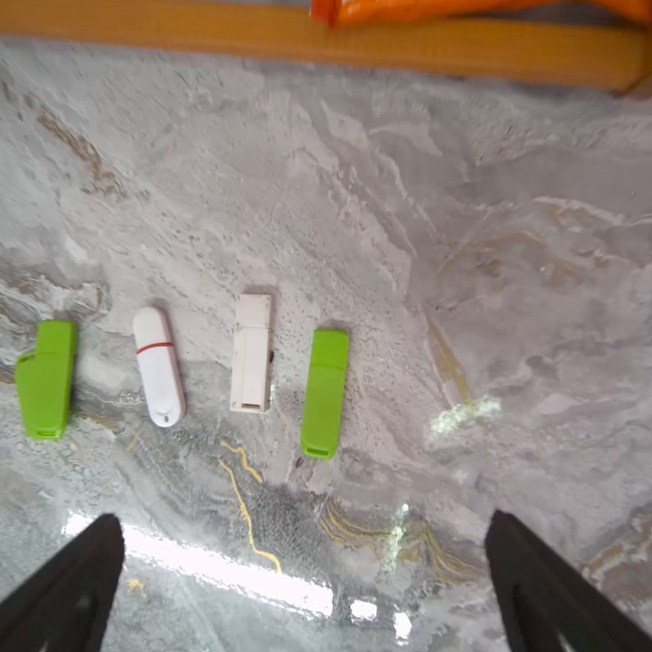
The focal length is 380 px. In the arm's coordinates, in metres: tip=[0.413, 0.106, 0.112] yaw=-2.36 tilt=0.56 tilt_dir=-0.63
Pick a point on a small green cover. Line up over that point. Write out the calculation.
Small green cover: pixel (325, 392)
Going straight down, the gripper lands at: (322, 450)
Error right in the image ≈ 0.002 m
Error up in the image ≈ 0.026 m
Image right, in the arm's axes = (cos(yaw), sin(yaw)) = (cos(-2.36), sin(-2.36)) = (-0.710, -0.704)
Image up, in the arm's axes = (-sin(yaw), cos(yaw)) = (0.704, -0.710)
Move = error right × image right + error up × image up = 0.002 × (-0.710, -0.704) + 0.026 × (0.704, -0.710) = (0.017, -0.020) m
Target = tip + move = (0.413, 0.106) + (0.017, -0.020) = (0.430, 0.086) m
Distance to move = √(0.017² + (-0.020)²) = 0.026 m
Lined up already (within 0.02 m)? 0.026 ≥ 0.02, so no
